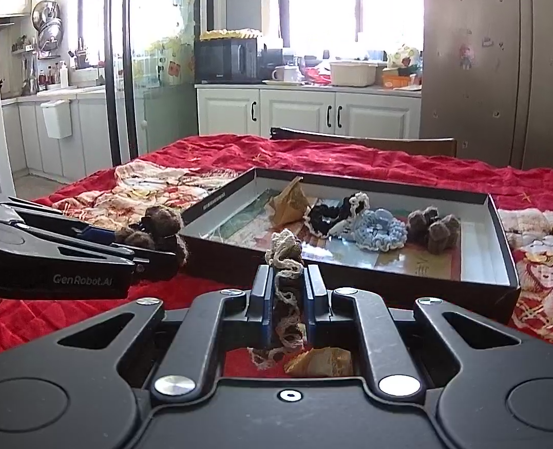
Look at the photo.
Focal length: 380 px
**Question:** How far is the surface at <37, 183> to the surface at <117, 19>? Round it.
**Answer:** 2.0 m

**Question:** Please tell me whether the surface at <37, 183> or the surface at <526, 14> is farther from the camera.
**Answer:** The surface at <37, 183>

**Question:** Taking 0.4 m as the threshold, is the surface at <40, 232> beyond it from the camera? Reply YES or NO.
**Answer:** NO

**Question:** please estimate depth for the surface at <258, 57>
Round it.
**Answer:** 2.0 m

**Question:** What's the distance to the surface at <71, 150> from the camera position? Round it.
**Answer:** 2.8 m

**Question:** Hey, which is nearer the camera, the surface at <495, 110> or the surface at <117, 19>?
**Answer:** The surface at <495, 110>

